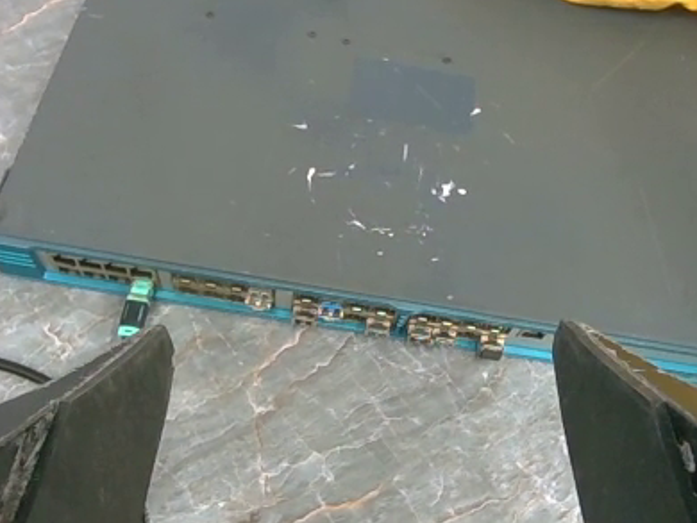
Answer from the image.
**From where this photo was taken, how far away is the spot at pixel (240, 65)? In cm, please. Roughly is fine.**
44 cm

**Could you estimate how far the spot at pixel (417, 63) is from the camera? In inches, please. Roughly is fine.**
18 in

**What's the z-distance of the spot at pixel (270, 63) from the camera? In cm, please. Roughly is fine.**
45 cm

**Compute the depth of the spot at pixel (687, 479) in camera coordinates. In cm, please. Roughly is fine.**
9 cm

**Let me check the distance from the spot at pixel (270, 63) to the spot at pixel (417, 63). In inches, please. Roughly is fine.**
4 in

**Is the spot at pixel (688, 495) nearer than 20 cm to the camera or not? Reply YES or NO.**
YES

